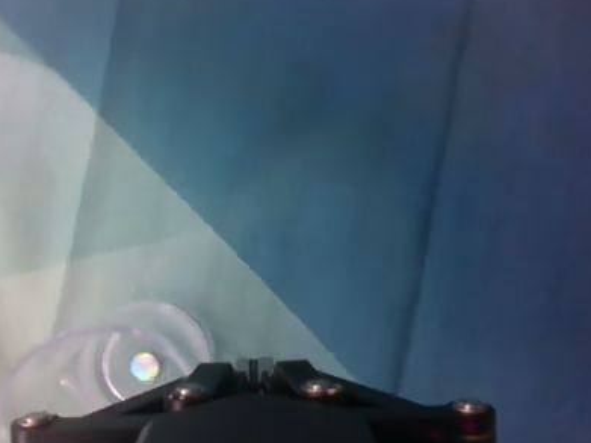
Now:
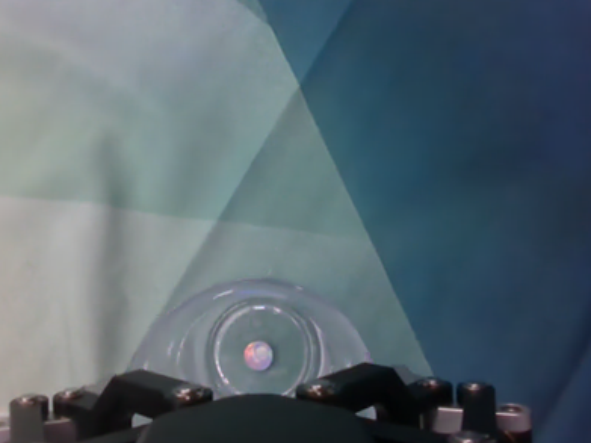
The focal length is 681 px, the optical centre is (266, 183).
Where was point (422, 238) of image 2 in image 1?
[255, 210]
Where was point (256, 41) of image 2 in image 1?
[44, 85]
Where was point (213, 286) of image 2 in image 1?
[86, 321]
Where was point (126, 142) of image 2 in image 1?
out of view
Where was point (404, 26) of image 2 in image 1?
[174, 25]
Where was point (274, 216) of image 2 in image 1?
[118, 239]
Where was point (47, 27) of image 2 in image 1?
out of view
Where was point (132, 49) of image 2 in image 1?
out of view
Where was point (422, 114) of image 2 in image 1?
[218, 100]
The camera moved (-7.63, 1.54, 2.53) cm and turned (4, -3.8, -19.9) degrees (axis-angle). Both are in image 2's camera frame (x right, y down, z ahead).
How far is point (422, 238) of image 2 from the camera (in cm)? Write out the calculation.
Match in image 1: (255, 210)
Lens distortion: small
Without the rotation = (255, 210) rotated by (-4, 3.8, 19.9) degrees = (283, 259)
Parallax in x = 283 - 422 = -139 px
Pixels from centre = 283 - 266 = 17 px
Depth = (focal length × move right - pixels from centre × move ahead) / parallax = (681 × (-7.63) - 17 × 2.53) / (-139) = (-5196.03 - 43.01) / (-139) = -5239.04 / (-139) = 37.7 cm
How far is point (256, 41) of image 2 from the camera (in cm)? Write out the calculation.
Match in image 1: (44, 85)
Lens distortion: small
Without the rotation = (44, 85) rotated by (-4, 3.8, 19.9) degrees = (131, 74)
Parallax in x = 131 - 256 = -125 px
Pixels from centre = 131 - 266 = -135 px
Depth = (focal length × move right - pixels from centre × move ahead) / parallax = (681 × (-7.63) - (-135) × 2.53) / (-125) = (-5196.03 - (-341.55)) / (-125) = -4854.48 / (-125) = 38.8 cm
